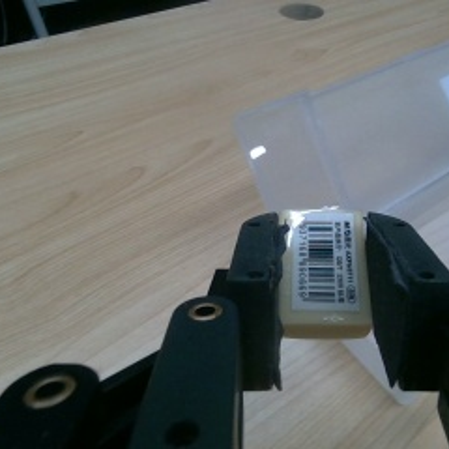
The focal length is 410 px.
Check whether the width of the barcode label is under 1 in. Yes or no?
yes
What depth would a depth sensor at the camera report for the barcode label? [inches] Roughly is fine. Reply in plain English.
The barcode label appears at a camera distance of 4 in.
Give the depth of the small cream eraser relative to the camera. [inches] Roughly is fine. Reply in plain English.
Judging by eye, the small cream eraser is 3 in from the camera.
